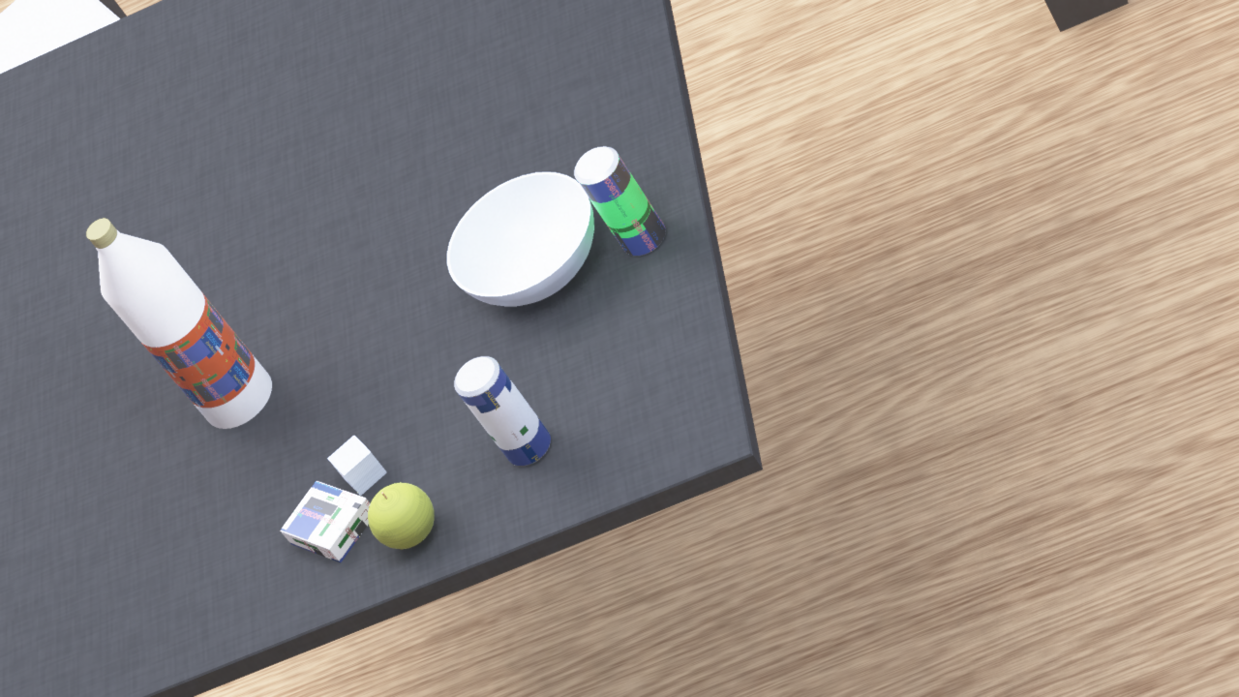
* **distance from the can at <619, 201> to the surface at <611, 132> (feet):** 0.8
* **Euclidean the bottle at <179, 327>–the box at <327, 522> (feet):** 0.9
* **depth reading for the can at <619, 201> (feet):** 12.5
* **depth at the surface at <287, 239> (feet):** 13.7
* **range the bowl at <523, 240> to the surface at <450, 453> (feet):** 1.0
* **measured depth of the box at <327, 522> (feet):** 12.4
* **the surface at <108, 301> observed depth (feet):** 12.6
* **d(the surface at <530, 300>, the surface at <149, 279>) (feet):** 1.4
